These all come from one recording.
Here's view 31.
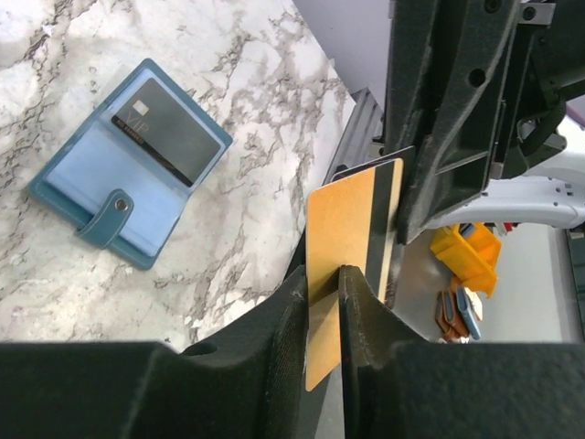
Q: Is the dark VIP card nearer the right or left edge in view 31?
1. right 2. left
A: 2. left
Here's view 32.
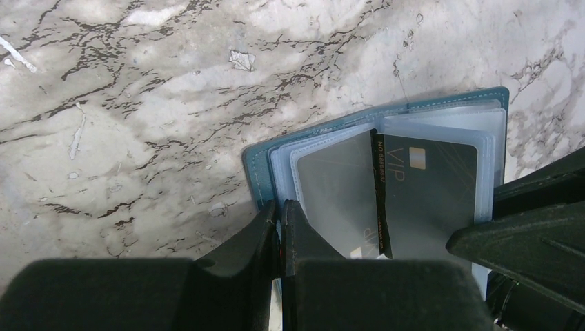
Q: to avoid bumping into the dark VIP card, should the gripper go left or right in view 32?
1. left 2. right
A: 1. left
